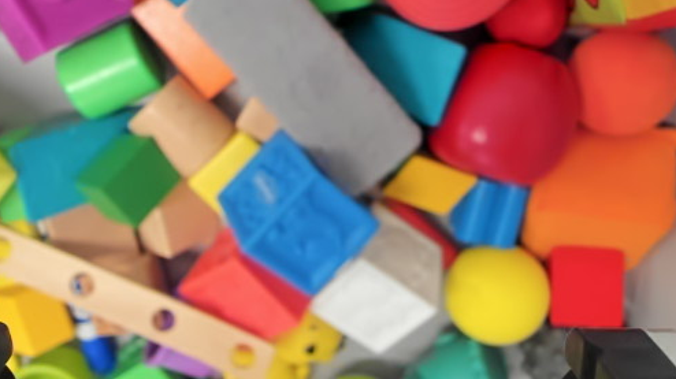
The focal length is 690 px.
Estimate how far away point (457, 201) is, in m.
0.407
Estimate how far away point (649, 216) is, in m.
0.388
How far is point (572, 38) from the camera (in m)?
0.401
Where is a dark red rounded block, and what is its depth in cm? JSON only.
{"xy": [508, 126], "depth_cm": 34.7}
